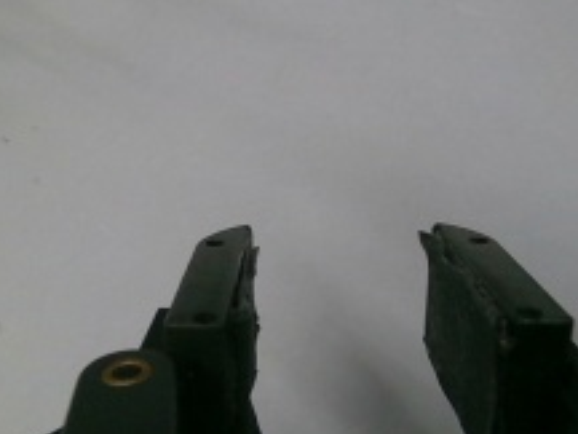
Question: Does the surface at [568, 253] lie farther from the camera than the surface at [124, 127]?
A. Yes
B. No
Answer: B.

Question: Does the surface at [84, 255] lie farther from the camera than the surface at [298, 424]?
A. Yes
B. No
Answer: A.

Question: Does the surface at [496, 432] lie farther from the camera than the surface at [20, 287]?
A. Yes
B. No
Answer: B.

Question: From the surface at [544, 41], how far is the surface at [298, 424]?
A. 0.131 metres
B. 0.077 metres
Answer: A.

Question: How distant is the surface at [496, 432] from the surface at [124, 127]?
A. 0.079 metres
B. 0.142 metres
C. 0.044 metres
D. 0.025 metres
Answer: B.

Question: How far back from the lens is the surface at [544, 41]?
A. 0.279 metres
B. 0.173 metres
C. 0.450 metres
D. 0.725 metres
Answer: B.

